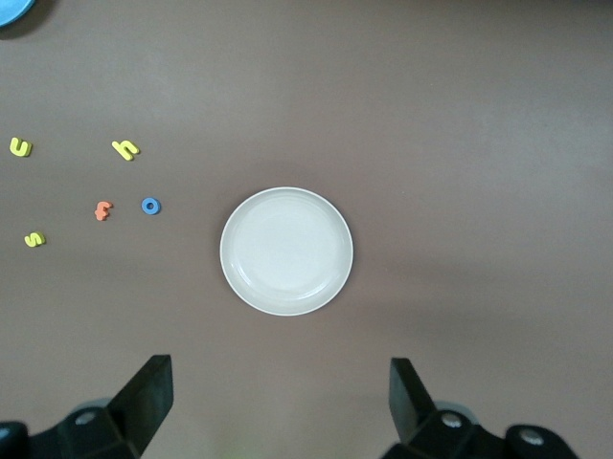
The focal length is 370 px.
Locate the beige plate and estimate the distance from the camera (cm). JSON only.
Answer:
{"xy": [287, 250], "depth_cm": 57.1}

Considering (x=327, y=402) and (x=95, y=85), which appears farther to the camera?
(x=327, y=402)

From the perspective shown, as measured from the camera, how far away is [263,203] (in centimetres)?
55.4

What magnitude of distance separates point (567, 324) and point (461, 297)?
0.184 metres

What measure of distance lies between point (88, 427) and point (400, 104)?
53.3cm

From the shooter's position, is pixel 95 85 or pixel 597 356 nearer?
pixel 95 85

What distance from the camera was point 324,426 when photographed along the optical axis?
636 mm

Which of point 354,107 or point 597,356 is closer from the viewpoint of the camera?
point 354,107

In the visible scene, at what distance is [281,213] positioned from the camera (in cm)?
55.9

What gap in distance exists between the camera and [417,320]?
1.964 feet

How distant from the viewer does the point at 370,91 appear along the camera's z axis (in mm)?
534

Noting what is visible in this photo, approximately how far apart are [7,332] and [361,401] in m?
0.602

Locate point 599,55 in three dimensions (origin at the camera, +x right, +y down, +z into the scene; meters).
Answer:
(0.412, -0.249, 0.523)

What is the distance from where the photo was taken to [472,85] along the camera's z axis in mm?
531

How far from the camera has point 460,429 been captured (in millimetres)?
100

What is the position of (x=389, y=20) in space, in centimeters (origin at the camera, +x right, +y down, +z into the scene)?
(11.3, -29.6, 51.6)

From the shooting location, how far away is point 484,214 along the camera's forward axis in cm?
56.6

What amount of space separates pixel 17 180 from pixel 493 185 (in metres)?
0.725
